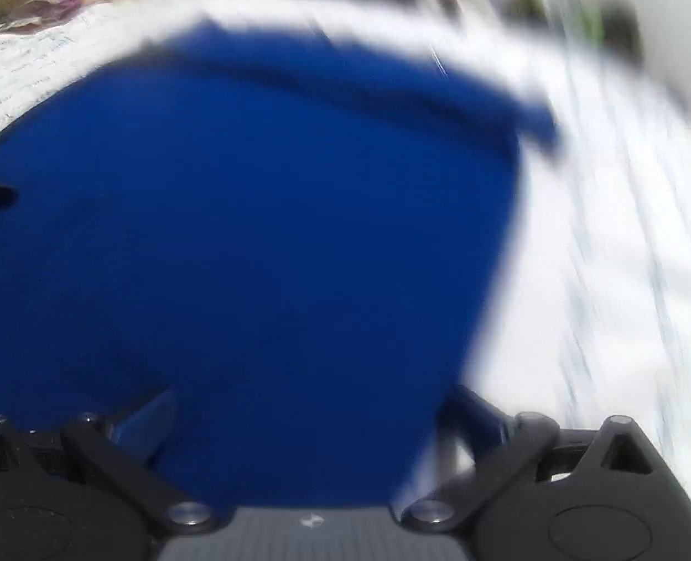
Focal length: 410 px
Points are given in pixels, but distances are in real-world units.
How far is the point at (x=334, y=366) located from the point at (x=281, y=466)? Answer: 4.2 centimeters.
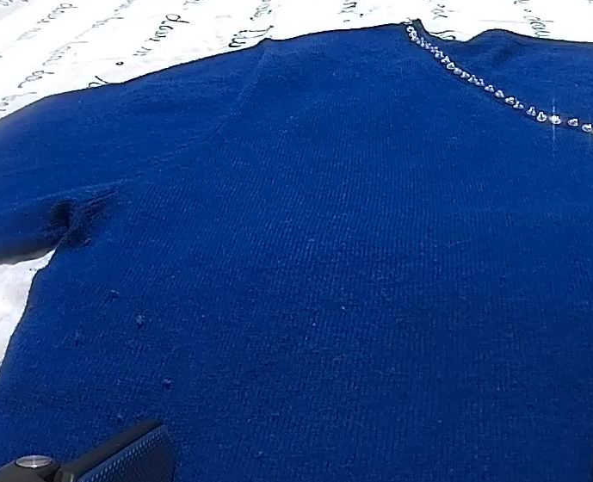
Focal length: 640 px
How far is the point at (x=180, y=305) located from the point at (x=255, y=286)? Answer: 2.3 centimeters.
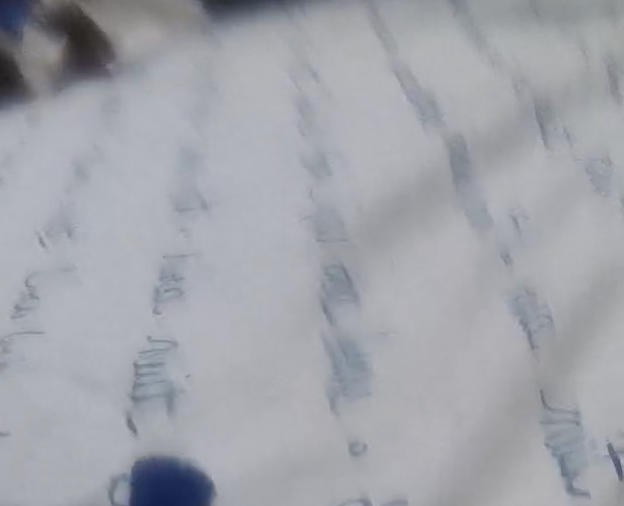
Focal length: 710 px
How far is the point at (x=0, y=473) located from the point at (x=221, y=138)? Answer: 25.1 centimeters.
